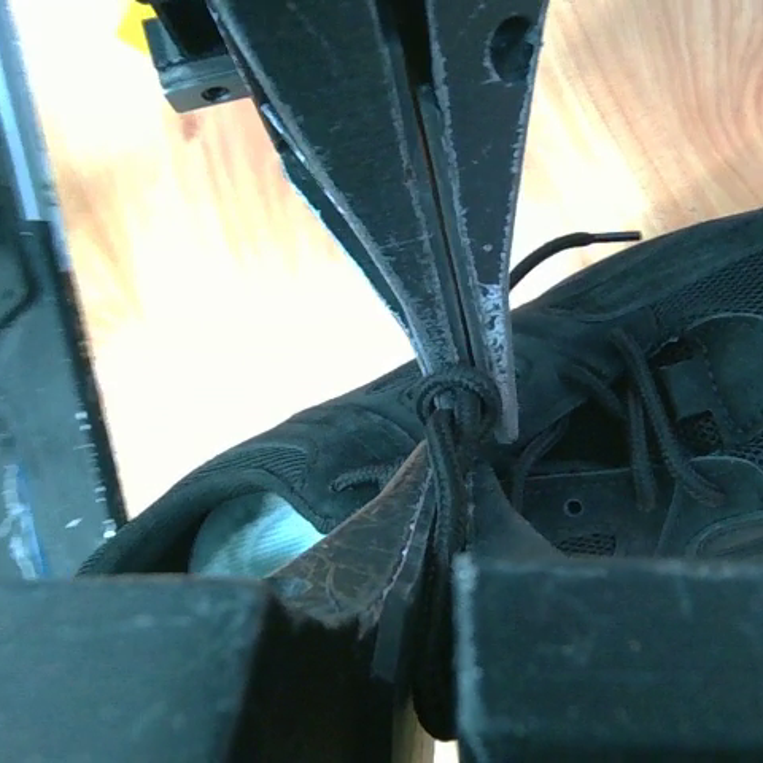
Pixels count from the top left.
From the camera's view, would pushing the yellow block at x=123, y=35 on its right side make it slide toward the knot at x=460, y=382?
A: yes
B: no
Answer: B
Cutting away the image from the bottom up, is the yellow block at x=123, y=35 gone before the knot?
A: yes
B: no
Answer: B
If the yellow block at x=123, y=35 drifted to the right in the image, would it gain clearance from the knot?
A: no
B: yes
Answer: A
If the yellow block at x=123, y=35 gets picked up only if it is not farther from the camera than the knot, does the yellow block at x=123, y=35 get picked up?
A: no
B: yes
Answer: A
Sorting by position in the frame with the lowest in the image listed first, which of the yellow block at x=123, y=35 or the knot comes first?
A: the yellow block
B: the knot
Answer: B
